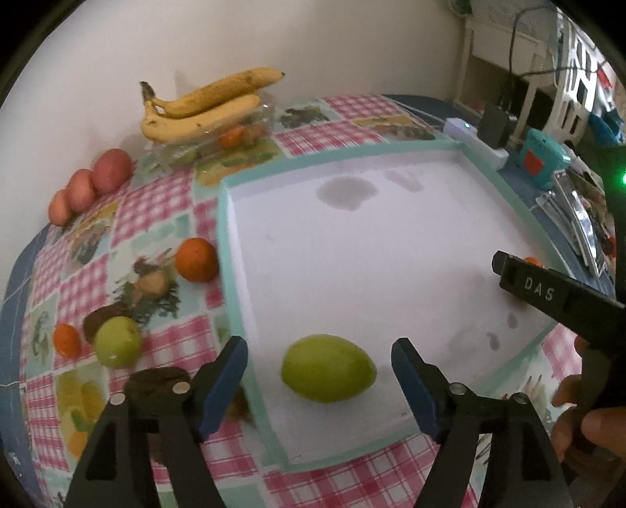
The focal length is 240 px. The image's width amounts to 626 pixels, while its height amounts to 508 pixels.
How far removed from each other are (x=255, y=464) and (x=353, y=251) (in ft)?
0.562

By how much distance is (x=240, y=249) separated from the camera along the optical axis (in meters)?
0.191

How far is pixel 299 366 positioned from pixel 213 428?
0.059m

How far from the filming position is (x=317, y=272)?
179 millimetres

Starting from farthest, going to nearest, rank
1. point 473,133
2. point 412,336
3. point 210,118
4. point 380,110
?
point 380,110
point 473,133
point 210,118
point 412,336

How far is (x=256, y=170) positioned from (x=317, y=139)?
125 mm

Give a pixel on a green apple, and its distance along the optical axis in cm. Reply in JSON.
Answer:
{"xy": [117, 341], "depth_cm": 12.5}

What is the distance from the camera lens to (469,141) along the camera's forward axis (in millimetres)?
276

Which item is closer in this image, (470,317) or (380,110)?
(470,317)

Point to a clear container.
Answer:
[218, 141]

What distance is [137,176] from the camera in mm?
293

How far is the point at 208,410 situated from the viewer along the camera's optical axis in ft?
0.206

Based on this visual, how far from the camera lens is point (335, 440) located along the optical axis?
0.122m

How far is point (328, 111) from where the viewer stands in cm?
34.5

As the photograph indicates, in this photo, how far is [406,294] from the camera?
168 millimetres

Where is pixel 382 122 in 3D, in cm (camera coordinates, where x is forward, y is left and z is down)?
(32.3, -10.5, -24.7)

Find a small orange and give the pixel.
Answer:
(65, 340)

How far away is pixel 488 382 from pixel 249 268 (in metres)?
0.204

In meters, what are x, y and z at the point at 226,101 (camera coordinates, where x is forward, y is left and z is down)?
(0.258, 0.129, -0.246)

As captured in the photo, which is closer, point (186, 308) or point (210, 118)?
point (186, 308)
